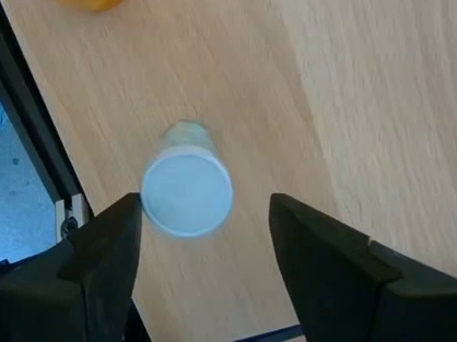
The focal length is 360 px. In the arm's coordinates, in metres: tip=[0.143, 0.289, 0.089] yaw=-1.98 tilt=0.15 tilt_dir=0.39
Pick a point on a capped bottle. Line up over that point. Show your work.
Capped bottle: at (187, 191)
Where the gripper would land: (213, 204)
Error right in the picture ≈ -0.007 m
Error up in the picture ≈ 0.008 m
Picture right, in the arm's axes = (cos(yaw), sin(yaw)) = (cos(-1.98), sin(-1.98)) = (-0.398, -0.917)
Picture up, in the arm's axes = (-sin(yaw), cos(yaw)) = (0.917, -0.398)
Move = error right × picture right + error up × picture up = -0.007 × (-0.398, -0.917) + 0.008 × (0.917, -0.398) = (0.010, 0.003) m
Target = tip + move = (0.143, 0.289) + (0.010, 0.003) = (0.153, 0.292) m
Distance to move = √(0.010² + 0.003²) = 0.010 m
Lined up already (within 0.02 m)? 0.010 < 0.02, so yes
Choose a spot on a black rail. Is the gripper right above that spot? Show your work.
Black rail: at (15, 79)
Where the gripper would land: (213, 204)
Error right in the picture ≈ -0.104 m
Error up in the picture ≈ 0.032 m
Picture right, in the arm's axes = (cos(yaw), sin(yaw)) = (cos(-1.98), sin(-1.98)) = (-0.398, -0.917)
Picture up, in the arm's axes = (-sin(yaw), cos(yaw)) = (0.917, -0.398)
Move = error right × picture right + error up × picture up = -0.104 × (-0.398, -0.917) + 0.032 × (0.917, -0.398) = (0.071, 0.083) m
Target = tip + move = (0.143, 0.289) + (0.071, 0.083) = (0.214, 0.372) m
Distance to move = √(0.071² + 0.083²) = 0.109 m
Lined up (within 0.02 m)? 0.109 ≥ 0.02, so no
